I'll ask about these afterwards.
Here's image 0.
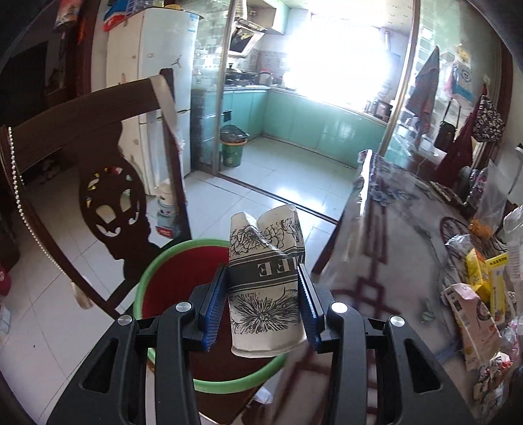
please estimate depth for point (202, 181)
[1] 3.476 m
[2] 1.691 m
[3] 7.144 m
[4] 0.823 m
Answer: [2]
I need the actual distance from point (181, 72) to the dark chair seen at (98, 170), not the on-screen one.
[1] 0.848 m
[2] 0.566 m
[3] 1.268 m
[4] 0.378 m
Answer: [3]
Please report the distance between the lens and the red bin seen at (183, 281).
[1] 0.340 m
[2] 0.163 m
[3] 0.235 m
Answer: [1]
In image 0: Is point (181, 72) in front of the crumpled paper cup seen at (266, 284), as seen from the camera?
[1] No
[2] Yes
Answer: [1]
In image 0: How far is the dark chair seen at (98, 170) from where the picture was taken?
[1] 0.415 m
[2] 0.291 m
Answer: [2]
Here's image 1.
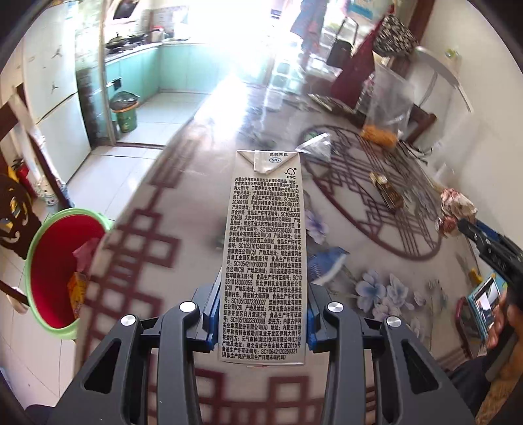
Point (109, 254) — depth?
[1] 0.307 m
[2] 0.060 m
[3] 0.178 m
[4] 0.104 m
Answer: [3]
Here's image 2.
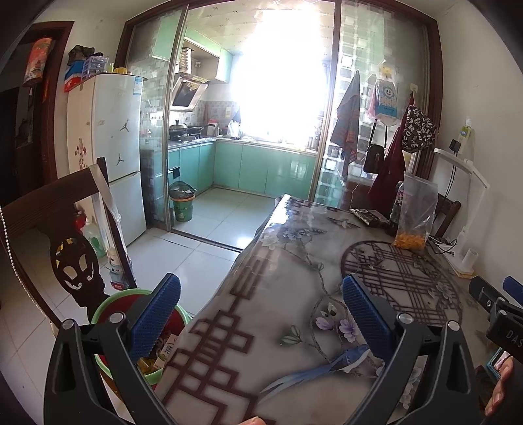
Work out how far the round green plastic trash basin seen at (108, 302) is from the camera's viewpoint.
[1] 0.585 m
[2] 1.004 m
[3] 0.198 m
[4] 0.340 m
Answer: [4]
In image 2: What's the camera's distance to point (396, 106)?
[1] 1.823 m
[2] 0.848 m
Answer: [2]
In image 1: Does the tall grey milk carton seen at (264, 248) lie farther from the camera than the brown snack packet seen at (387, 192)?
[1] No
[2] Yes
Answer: [1]
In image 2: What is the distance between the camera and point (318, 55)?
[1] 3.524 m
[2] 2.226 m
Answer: [2]
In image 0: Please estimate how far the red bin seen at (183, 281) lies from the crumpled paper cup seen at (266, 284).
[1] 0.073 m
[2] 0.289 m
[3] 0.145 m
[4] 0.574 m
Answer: [2]
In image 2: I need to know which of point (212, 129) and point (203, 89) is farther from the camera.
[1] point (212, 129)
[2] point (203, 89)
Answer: [1]
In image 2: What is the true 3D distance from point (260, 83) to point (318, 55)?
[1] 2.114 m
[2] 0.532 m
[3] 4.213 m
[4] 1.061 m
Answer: [4]
